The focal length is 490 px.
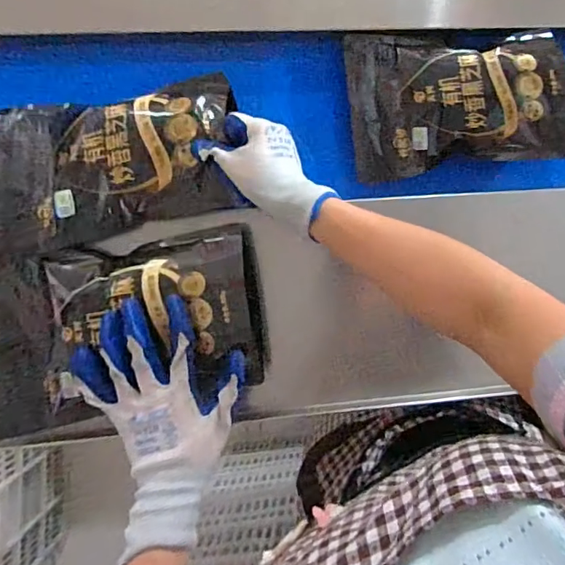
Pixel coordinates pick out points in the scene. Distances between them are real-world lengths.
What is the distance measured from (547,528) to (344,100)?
1.497 ft

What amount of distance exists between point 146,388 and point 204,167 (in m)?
0.212

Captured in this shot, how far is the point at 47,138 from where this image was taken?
1.895 feet

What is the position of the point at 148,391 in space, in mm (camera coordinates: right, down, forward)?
(-111, 88, 508)

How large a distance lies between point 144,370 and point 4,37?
0.638 metres

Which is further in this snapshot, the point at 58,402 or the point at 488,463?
the point at 58,402

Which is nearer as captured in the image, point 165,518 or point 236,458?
point 165,518

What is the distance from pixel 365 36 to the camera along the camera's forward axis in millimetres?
539

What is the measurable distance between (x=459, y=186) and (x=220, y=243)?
0.269 metres

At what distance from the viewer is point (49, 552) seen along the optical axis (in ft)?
4.436

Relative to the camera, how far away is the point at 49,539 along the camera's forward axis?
134.8cm

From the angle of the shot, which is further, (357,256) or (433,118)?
(433,118)

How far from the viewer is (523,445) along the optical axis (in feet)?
0.877

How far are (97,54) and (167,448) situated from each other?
23.86 inches

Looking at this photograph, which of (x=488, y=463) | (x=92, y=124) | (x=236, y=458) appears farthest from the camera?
(x=236, y=458)

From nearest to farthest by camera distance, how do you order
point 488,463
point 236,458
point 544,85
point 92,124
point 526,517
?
1. point 526,517
2. point 488,463
3. point 544,85
4. point 92,124
5. point 236,458

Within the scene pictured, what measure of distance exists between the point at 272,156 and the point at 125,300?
189 millimetres

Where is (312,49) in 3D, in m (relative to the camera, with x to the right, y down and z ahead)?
(0.039, -0.299, 0.581)

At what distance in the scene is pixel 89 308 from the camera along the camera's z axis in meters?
0.532

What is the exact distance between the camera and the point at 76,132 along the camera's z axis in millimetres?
556

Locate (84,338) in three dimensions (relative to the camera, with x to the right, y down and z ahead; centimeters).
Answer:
(-17.6, 4.1, 53.1)

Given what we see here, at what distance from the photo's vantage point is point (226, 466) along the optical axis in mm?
1246

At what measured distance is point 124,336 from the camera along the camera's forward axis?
49.9 cm
